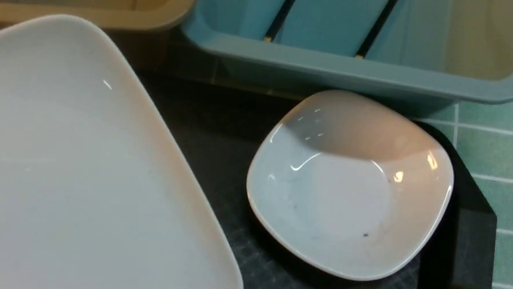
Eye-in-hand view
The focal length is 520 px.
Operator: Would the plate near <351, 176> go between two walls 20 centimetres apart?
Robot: yep
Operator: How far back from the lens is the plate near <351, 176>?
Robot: 37.8 centimetres
